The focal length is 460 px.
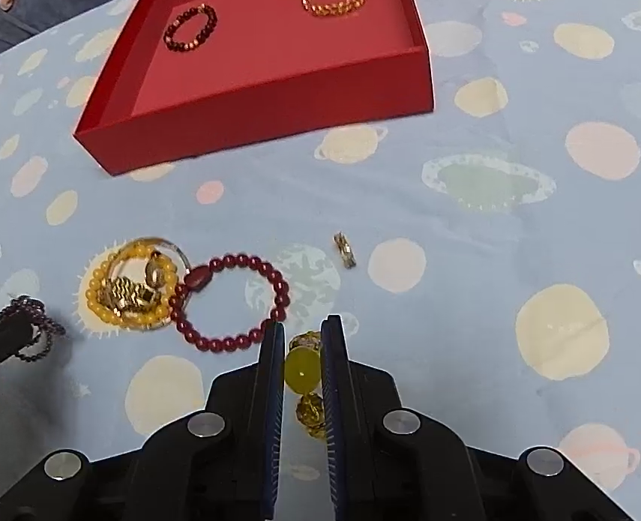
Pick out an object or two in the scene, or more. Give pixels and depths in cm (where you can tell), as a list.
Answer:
- yellow bracelet (303, 376)
- red tray (271, 106): 26.5 cm
- dark bracelet (193, 28)

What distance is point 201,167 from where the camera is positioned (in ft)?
0.98

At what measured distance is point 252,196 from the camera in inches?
10.81

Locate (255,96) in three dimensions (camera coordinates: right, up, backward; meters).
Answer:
(-0.038, 0.095, -0.257)

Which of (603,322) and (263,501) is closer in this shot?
(263,501)

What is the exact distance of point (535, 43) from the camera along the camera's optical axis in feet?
0.91

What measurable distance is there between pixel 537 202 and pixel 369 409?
18.4cm

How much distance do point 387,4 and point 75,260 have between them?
1.021ft

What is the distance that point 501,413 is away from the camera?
7.26 inches

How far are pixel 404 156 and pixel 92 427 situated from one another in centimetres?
23.7

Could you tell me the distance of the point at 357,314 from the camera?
0.22 meters

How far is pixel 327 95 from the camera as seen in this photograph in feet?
0.85

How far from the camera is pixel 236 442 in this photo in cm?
7.6

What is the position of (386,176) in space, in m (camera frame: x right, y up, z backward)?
(0.037, 0.047, -0.256)

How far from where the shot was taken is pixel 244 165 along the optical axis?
0.29 meters

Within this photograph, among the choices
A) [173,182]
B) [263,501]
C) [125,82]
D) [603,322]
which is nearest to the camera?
[263,501]

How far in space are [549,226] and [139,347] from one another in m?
0.23

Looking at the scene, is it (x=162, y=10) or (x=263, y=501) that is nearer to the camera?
(x=263, y=501)
